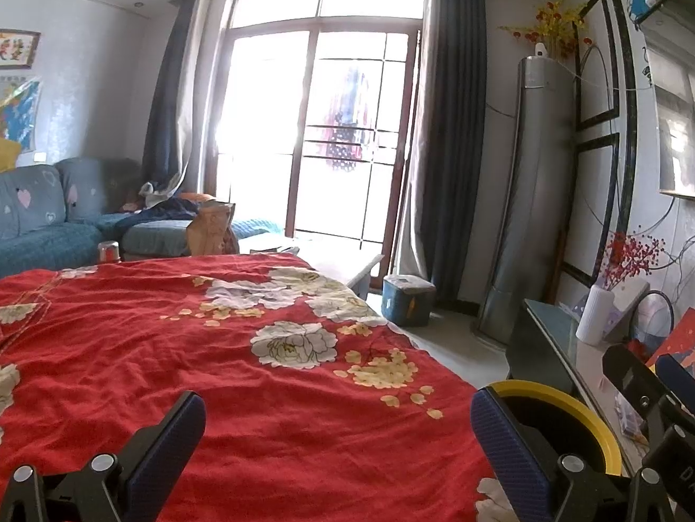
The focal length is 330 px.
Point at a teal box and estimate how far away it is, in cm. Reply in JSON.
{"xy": [406, 296], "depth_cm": 182.0}
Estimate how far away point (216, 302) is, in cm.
49.0
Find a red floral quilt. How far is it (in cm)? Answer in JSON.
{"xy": [338, 496], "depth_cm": 20.5}
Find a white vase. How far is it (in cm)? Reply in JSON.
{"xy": [600, 300], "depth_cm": 81.8}
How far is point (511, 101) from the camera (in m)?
1.581
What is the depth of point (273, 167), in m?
2.449
